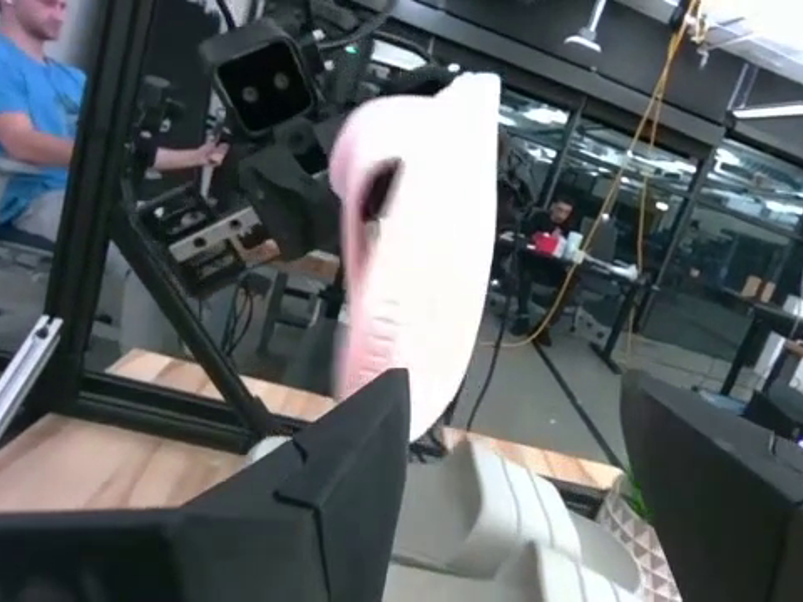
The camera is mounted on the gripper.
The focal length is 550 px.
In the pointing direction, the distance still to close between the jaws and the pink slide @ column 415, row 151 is 9.3 centimeters.
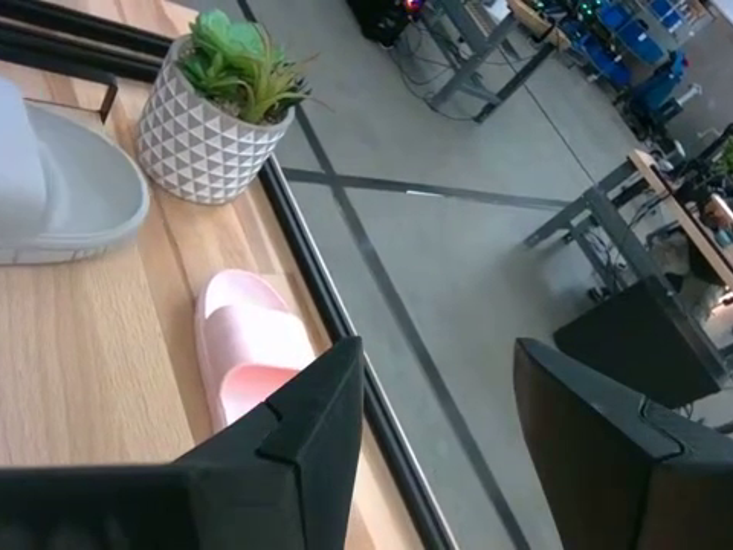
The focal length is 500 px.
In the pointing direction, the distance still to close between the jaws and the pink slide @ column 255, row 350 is 26.7 centimeters.
